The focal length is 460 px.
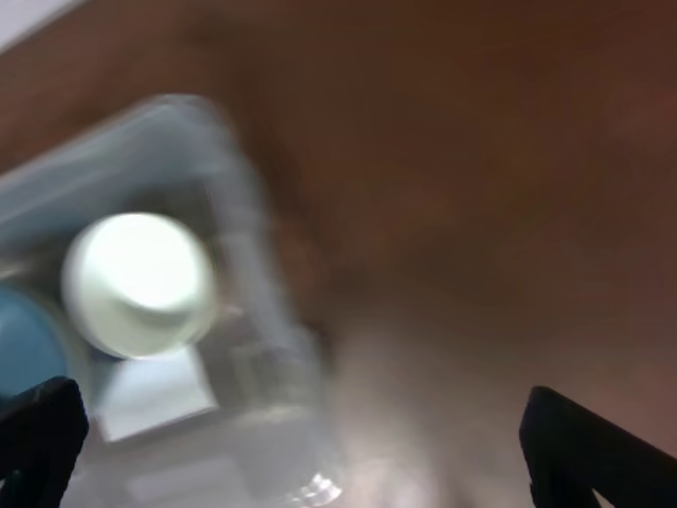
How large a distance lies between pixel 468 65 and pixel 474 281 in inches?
7.13

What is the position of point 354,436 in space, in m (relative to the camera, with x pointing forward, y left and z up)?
(0.419, -0.014, -0.166)

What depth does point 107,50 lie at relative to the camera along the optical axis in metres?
0.424

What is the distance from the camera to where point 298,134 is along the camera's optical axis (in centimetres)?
40.9

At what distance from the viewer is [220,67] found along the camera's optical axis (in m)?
0.413

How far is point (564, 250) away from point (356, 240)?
0.560ft

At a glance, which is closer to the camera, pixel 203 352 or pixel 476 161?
pixel 476 161

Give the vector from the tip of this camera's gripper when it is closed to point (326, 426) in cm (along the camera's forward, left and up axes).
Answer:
(32.6, 0.3, -12.4)

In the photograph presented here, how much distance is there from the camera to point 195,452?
0.435 meters

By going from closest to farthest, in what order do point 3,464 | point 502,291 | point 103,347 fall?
point 3,464
point 103,347
point 502,291

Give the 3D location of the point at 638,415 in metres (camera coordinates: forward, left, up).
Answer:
(0.393, -0.242, -0.131)

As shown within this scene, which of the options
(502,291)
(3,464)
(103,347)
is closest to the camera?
(3,464)

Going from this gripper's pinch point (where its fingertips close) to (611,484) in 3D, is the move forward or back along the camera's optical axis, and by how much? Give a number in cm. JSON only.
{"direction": "back", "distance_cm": 2.2}

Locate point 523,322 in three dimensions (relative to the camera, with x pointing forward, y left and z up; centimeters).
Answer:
(39.8, -15.4, -5.7)

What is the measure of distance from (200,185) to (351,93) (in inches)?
6.31

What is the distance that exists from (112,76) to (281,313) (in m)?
0.283

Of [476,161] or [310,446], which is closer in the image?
[476,161]

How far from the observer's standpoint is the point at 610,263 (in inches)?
15.30

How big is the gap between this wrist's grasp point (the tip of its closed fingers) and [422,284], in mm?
321

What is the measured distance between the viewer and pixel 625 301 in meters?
0.389

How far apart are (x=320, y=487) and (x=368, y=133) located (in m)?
0.326

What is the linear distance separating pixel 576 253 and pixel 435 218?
0.116 metres

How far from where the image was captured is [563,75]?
0.385 metres

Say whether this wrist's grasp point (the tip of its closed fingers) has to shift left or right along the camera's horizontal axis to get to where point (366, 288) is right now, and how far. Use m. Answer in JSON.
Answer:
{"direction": "right", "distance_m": 0.032}

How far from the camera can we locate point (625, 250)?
0.387 m

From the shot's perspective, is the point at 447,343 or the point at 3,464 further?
the point at 447,343

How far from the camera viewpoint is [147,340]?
1.249ft
